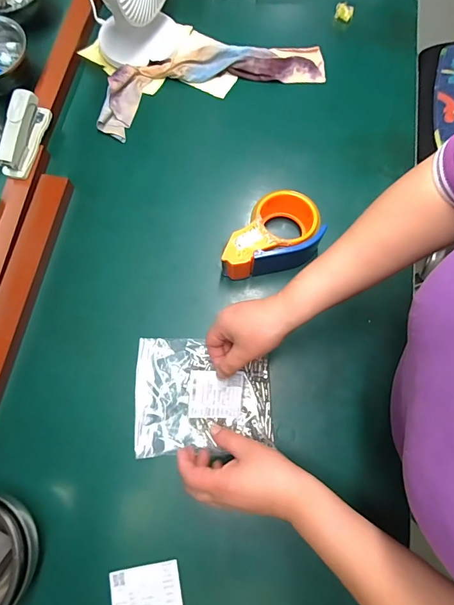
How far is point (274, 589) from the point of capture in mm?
439

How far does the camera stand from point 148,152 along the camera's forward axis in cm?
58.2

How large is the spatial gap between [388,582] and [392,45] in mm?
747

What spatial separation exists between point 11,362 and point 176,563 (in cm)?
33.6

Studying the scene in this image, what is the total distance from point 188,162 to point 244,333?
0.33 m

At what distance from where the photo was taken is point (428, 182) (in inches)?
12.12

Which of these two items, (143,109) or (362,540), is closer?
(362,540)

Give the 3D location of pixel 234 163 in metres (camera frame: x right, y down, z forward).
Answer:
(0.010, -0.219, 0.578)

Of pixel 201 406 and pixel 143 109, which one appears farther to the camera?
pixel 143 109

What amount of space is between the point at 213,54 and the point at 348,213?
342 millimetres

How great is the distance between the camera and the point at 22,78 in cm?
58.8

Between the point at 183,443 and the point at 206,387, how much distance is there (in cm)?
8.2

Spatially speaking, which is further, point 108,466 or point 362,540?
point 108,466

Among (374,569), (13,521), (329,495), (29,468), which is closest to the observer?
(374,569)

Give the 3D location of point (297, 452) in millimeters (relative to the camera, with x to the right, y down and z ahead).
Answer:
(86, 186, 463)

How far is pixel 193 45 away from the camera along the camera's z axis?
0.64 m

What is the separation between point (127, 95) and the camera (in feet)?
1.94

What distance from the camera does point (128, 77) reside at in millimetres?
585

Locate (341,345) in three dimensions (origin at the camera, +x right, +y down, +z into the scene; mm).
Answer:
(151, 57, 498)

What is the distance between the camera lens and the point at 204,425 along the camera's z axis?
46.6cm

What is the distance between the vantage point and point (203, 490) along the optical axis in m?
0.36

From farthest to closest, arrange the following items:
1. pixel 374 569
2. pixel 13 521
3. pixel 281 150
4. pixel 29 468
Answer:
pixel 281 150 > pixel 29 468 > pixel 13 521 > pixel 374 569

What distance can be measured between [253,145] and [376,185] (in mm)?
198
